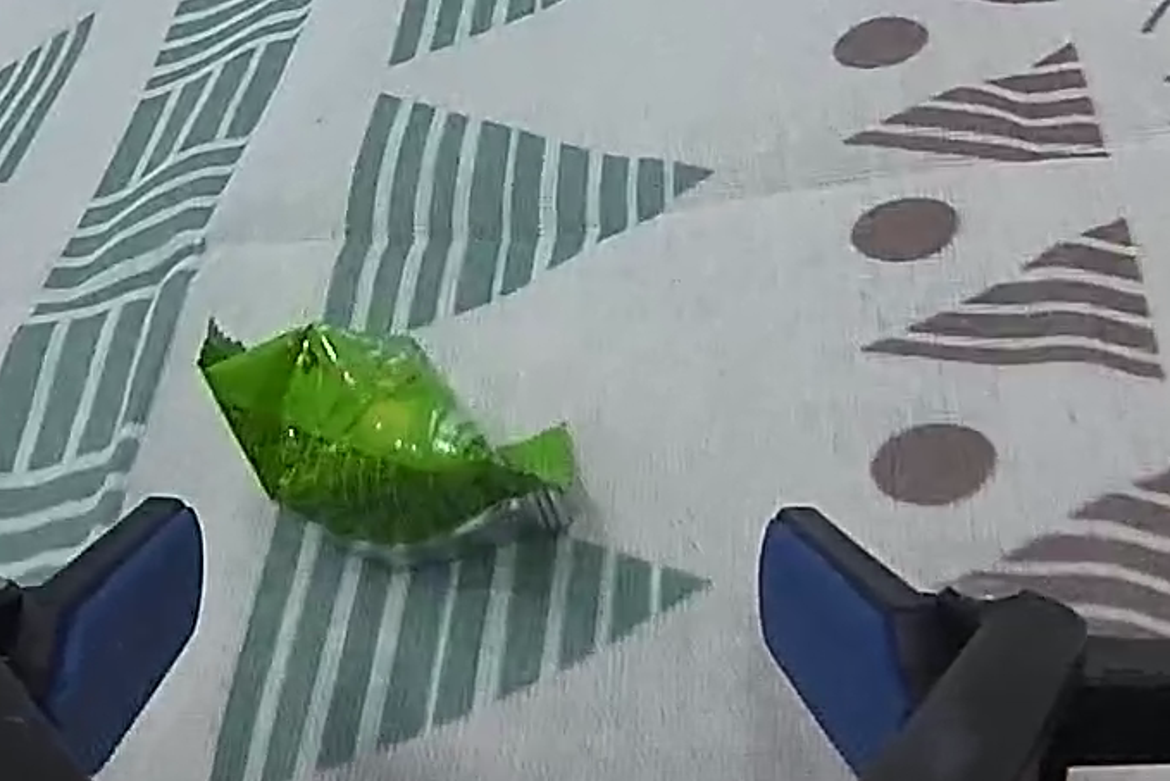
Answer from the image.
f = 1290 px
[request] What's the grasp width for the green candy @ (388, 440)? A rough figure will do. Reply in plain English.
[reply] I'd say 3 centimeters.
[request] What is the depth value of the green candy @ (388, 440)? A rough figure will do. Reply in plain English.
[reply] It's roughly 18 centimeters from the lens.
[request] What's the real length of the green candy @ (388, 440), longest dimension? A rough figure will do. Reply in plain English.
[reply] Maybe 6 centimeters.
